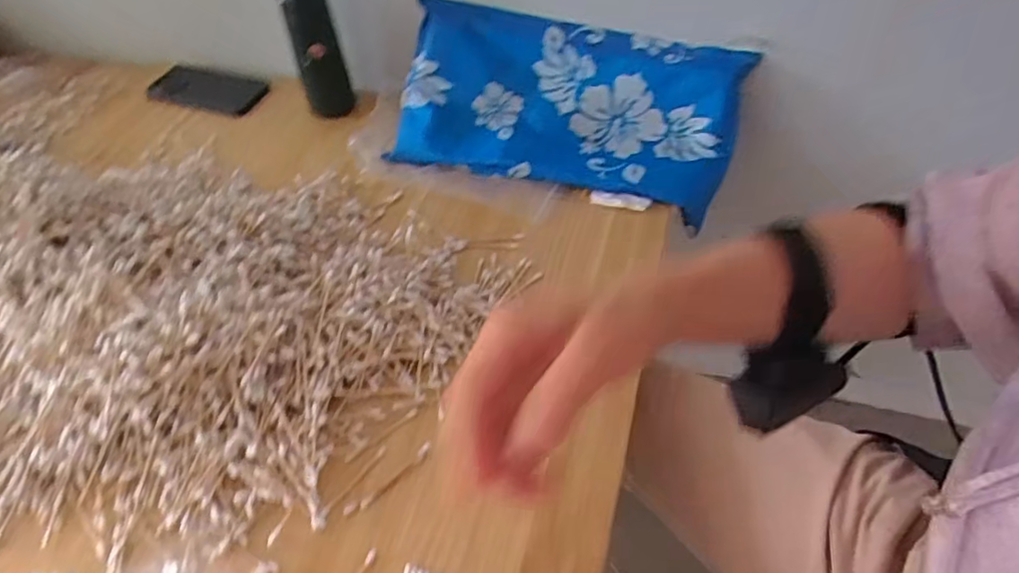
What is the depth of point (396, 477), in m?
0.484
